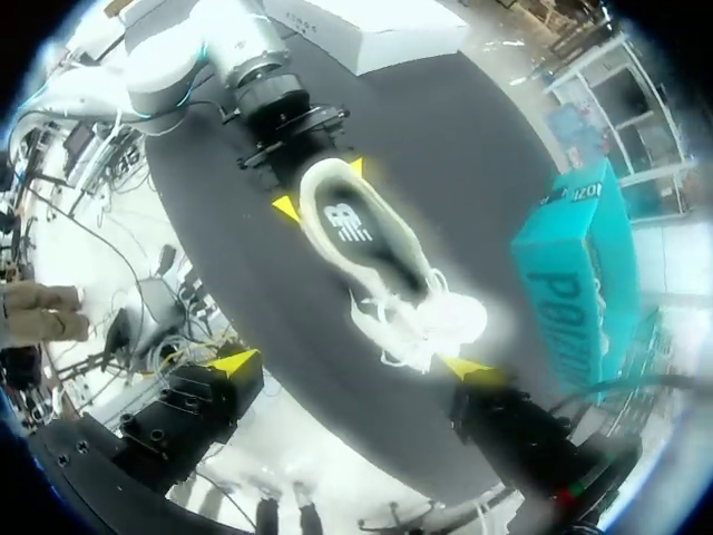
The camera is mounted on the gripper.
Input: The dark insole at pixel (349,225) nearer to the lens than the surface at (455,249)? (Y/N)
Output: Y.
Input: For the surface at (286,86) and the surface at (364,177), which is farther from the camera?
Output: The surface at (364,177), by depth.
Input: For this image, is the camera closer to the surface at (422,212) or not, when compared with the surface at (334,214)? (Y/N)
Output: N.
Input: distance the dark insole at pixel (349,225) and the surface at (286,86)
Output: Around 165 mm, point to point.
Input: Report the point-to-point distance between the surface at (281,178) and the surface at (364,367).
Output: Roughly 284 mm.
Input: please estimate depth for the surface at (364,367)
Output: Its depth is about 310 mm.
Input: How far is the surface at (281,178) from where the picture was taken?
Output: Roughly 294 mm from the viewpoint.
